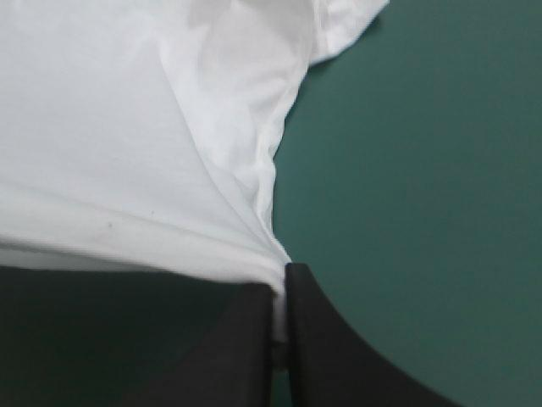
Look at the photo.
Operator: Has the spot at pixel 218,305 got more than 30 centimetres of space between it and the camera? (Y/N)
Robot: N
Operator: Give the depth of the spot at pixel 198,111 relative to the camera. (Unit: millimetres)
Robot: 250 millimetres
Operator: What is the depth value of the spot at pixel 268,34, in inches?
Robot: 11.0 inches
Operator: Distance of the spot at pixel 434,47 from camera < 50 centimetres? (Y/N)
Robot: Y
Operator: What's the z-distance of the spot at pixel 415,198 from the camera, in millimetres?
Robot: 245 millimetres
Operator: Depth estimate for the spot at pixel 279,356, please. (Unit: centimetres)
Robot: 11.4 centimetres
